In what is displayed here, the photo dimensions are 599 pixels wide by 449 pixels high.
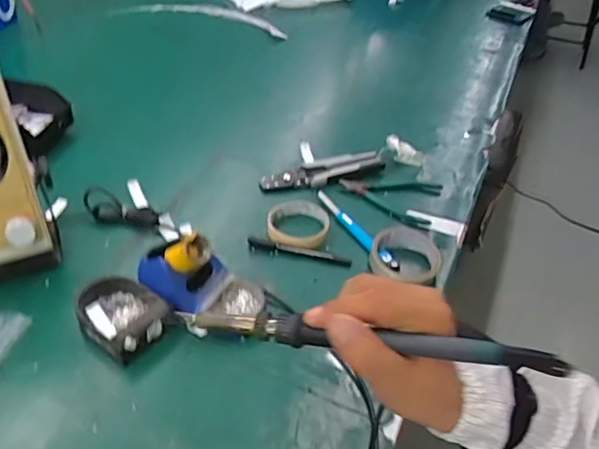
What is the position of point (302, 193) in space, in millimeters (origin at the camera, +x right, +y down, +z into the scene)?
(4, -45, 781)

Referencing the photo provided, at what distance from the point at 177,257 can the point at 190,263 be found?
0.054 ft

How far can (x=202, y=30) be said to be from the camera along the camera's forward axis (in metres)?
1.266

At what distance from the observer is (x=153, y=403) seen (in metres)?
0.519

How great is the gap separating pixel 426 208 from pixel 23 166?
0.520 metres

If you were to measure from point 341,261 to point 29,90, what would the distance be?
562 millimetres

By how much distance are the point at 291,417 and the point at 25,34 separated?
41.05 inches

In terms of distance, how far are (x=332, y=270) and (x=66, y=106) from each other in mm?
521

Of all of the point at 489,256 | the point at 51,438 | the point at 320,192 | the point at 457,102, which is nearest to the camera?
the point at 51,438

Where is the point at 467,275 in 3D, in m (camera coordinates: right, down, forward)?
(0.539, 0.162, 1.711)

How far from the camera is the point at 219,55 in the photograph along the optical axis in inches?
51.21

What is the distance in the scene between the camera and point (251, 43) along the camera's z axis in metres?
1.289

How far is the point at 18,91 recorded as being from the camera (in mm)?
829

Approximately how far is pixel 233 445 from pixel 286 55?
3.401ft

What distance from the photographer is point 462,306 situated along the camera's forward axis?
1.758 meters

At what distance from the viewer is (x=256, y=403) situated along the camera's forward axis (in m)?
0.528

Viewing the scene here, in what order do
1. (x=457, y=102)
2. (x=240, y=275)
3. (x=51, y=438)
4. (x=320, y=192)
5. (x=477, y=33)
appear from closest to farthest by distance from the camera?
1. (x=51, y=438)
2. (x=240, y=275)
3. (x=320, y=192)
4. (x=457, y=102)
5. (x=477, y=33)

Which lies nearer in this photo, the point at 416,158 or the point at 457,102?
the point at 416,158

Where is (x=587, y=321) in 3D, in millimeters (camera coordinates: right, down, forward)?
(922, 310, 1709)

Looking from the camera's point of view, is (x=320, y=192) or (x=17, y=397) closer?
(x=17, y=397)

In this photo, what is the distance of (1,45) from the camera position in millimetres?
1160

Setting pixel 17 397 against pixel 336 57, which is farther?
pixel 336 57

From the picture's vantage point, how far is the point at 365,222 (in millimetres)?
742
